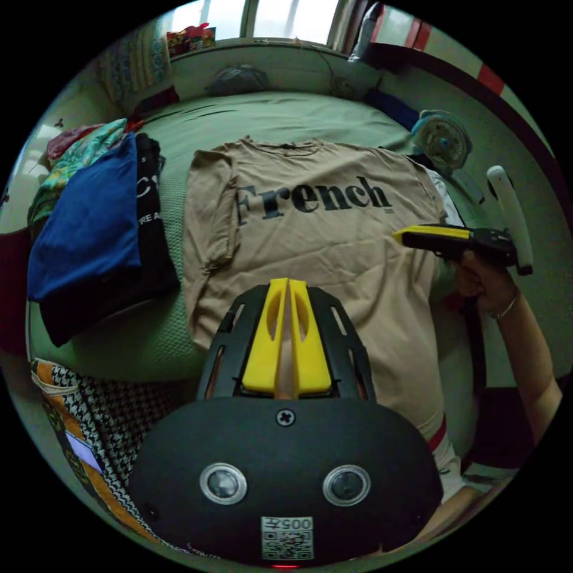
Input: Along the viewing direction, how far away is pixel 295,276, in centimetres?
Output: 28.7
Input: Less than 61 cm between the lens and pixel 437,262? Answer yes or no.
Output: Yes
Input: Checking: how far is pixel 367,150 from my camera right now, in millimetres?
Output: 396
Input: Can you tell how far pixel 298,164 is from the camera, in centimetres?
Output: 36.7
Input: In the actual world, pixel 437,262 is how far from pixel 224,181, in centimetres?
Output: 54.6
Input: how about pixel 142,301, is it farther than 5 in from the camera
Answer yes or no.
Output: Yes
